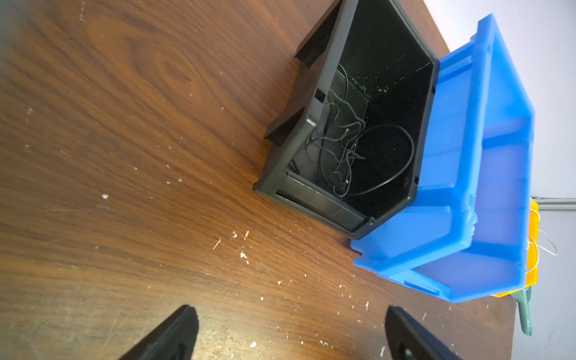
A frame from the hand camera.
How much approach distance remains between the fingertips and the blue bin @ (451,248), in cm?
5.4 centimetres.
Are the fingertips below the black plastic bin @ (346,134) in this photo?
Yes.
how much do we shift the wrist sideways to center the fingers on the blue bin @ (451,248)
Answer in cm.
Right 12.0 centimetres.
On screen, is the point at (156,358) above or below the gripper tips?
Below.
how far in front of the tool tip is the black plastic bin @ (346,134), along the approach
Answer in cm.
18.5 centimetres.
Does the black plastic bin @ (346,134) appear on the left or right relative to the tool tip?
Right.
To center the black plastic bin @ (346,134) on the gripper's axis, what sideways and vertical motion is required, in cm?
Right 7.1 centimetres, then up 4.0 centimetres.
